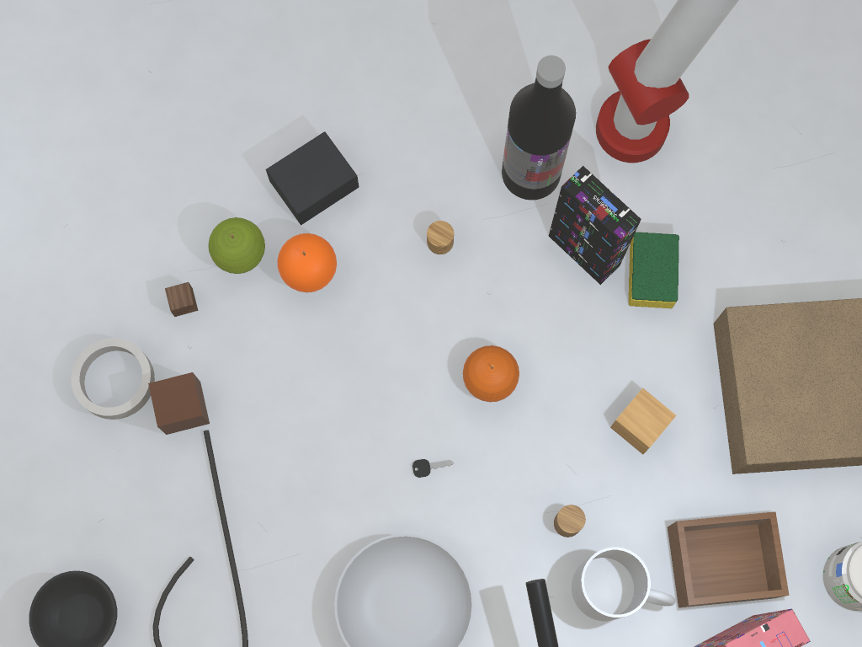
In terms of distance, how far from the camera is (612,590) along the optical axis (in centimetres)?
155.0

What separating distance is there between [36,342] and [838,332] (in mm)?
972

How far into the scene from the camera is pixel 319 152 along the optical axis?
64.95 inches

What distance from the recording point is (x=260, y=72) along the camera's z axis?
172.5 cm

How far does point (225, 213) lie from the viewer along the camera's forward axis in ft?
5.496

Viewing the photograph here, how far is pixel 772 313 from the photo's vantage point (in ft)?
5.116

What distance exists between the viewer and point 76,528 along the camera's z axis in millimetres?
1574

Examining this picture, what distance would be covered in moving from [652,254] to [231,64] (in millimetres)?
601

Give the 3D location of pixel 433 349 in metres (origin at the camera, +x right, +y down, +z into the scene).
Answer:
(0.003, 0.032, 1.629)

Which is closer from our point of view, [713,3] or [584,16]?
[713,3]

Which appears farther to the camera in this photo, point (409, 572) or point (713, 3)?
point (409, 572)

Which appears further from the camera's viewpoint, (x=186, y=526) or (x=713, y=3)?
(x=186, y=526)

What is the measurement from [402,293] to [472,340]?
10.6 centimetres

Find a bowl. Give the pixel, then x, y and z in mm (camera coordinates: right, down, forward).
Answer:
(404, 596), at (-31, 320, 1549)

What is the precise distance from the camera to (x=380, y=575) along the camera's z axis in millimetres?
1554

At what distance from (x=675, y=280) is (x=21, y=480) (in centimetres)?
82.9

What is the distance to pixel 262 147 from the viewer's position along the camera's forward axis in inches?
66.84

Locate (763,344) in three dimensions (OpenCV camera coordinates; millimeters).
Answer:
(391, 25, 1550)

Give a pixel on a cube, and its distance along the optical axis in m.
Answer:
[178,403], 1.557 m
